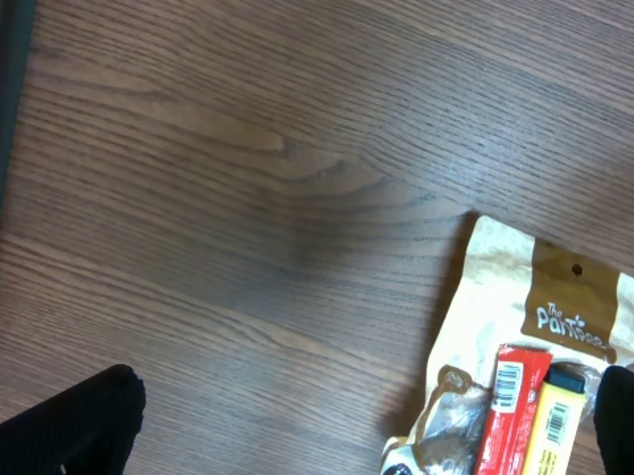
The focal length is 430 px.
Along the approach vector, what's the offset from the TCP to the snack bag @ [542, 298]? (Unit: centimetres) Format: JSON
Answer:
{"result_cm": 14.8}
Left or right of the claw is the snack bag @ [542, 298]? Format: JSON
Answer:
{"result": "right"}
